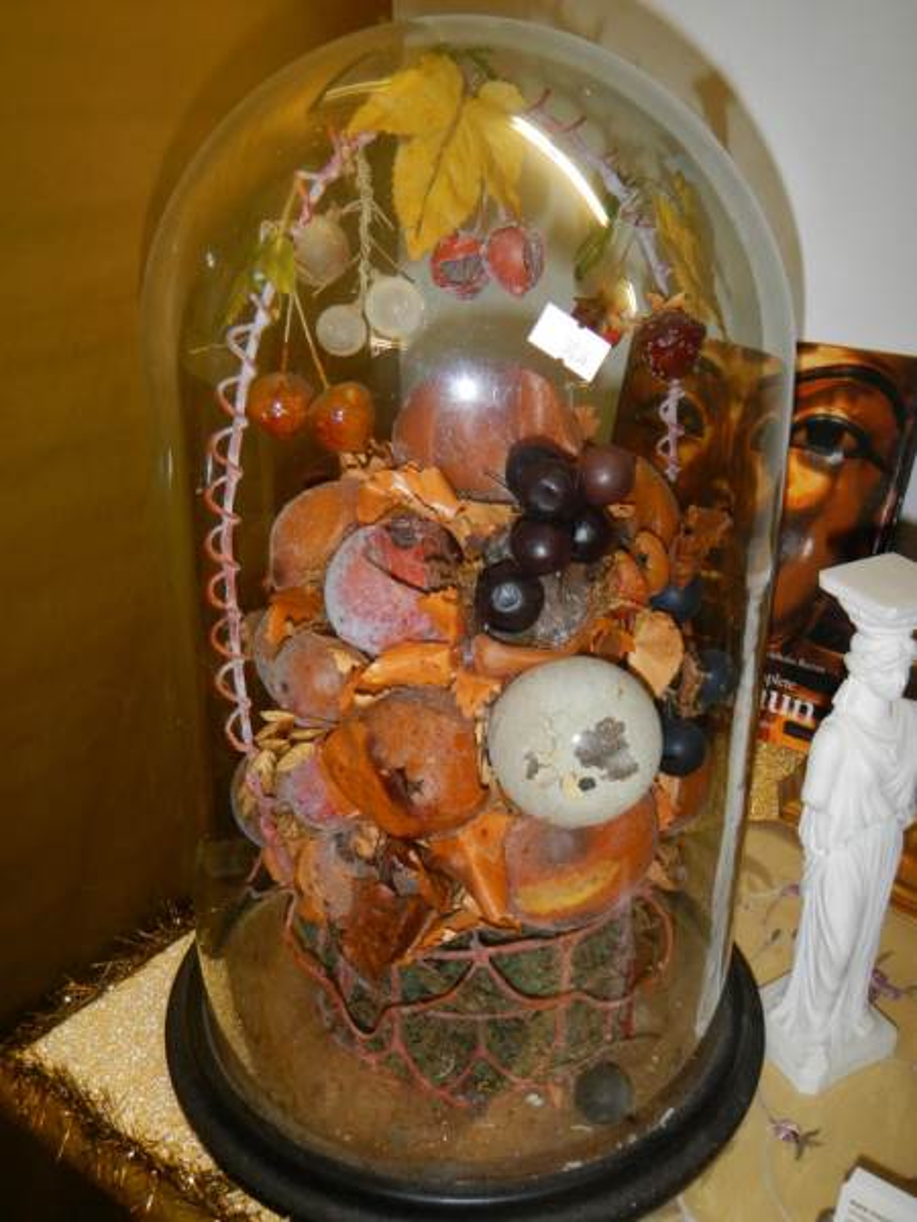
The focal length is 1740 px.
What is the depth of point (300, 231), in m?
0.69
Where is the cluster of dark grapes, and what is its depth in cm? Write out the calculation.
Pixel: (551, 524)
Edge pixels: (492, 628), (596, 447)
Span in the image = √((596 − 492)² + (628 − 447)²) = 209 px
True span ≈ 7.5 cm
Depth = focal length × true span / span in the image = 1740 × 7.5 / 209 = 62.4 cm
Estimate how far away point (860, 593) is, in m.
0.67
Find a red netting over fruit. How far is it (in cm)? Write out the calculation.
Pixel: (496, 1003)
Edge pixels: (329, 1023), (663, 974)
Span in the image = √((663 − 329)² + (1023 − 974)²) = 338 px
True span ≈ 13.6 cm
Depth = focal length × true span / span in the image = 1740 × 13.6 / 338 = 70.0 cm
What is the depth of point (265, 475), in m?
0.78
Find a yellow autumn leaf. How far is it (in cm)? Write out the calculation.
Pixel: (445, 147)
Edge pixels: (433, 56), (455, 229)
Span in the image = √((455 − 433)² + (229 − 56)²) = 174 px
True span ≈ 6.7 cm
Depth = focal length × true span / span in the image = 1740 × 6.7 / 174 = 67.0 cm
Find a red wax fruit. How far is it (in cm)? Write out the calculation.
Pixel: (479, 424)
Edge pixels: (392, 438), (571, 410)
Span in the image = √((571 − 392)² + (438 − 410)²) = 181 px
True span ≈ 6.9 cm
Depth = focal length × true span / span in the image = 1740 × 6.9 / 181 = 66.3 cm
